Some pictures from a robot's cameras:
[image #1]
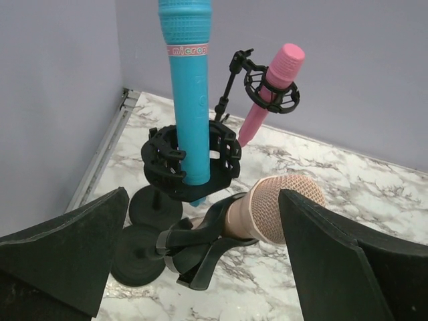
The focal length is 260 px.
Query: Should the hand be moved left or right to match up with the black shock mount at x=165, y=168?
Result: left
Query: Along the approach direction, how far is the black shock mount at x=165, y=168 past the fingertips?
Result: approx. 0.074 m
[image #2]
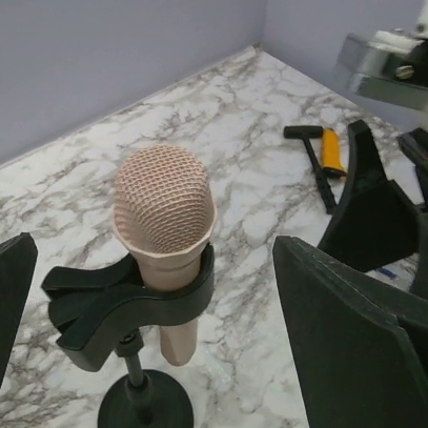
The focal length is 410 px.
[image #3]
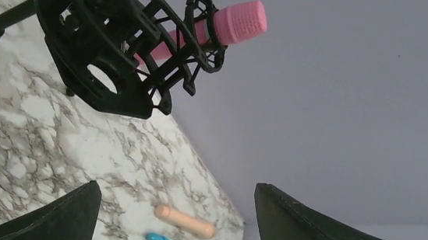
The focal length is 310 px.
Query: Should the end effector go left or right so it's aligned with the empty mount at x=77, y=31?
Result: left
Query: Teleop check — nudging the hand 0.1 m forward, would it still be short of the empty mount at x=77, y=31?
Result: no
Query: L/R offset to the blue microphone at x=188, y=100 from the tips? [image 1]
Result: 0.018 m to the left
